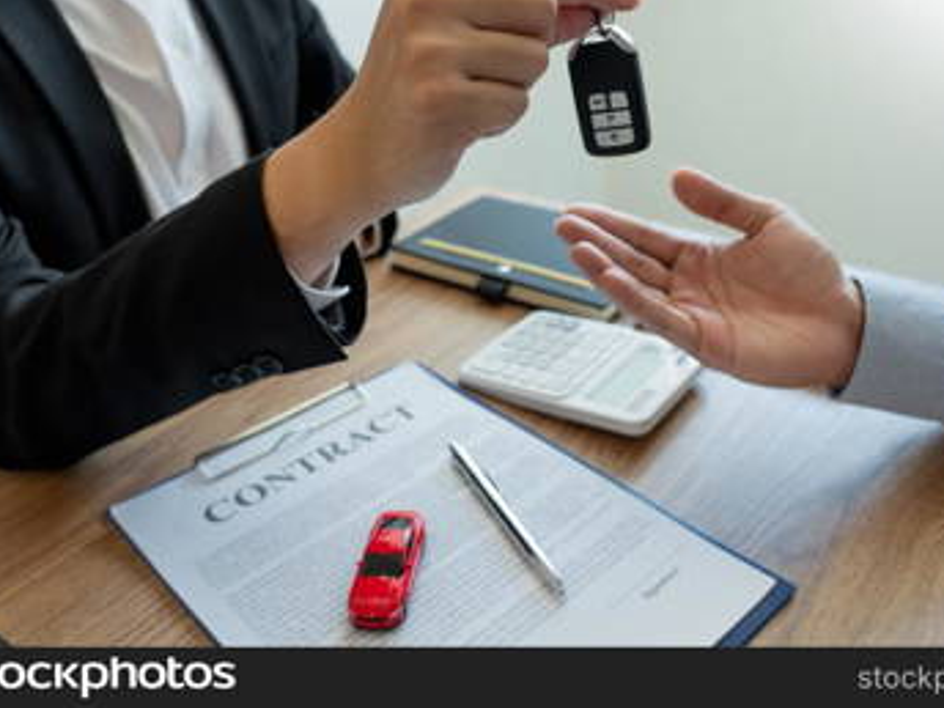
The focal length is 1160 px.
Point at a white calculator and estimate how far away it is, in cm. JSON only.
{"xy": [583, 371], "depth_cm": 67.6}
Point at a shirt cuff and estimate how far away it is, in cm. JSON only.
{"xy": [912, 349], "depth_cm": 63.6}
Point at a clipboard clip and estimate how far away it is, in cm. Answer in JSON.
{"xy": [275, 437], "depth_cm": 64.6}
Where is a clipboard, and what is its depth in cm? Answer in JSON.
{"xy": [352, 407], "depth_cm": 66.9}
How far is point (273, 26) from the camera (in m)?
0.865
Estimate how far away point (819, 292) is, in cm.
65.8
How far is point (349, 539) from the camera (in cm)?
57.4
